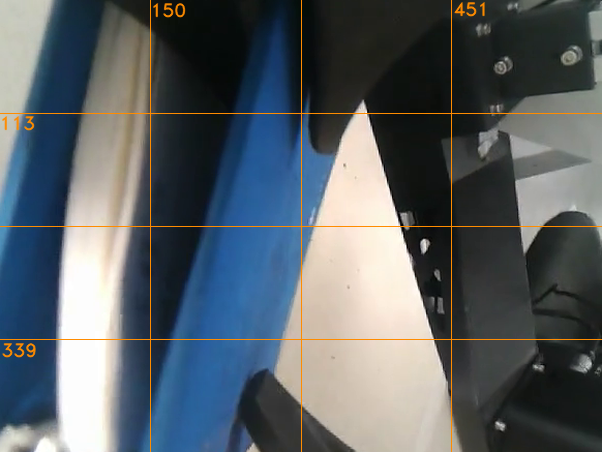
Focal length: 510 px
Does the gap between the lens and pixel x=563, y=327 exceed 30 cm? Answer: Yes.
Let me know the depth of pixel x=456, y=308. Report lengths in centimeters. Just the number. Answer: 45.2
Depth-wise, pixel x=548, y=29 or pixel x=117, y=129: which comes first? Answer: pixel x=117, y=129
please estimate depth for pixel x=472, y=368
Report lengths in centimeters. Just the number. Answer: 42.1
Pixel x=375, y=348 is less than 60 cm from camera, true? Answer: Yes.
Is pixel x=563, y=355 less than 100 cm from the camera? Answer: Yes.
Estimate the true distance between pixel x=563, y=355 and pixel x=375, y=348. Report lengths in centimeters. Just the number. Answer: 25.1
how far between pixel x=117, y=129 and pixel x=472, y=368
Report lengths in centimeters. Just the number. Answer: 40.5
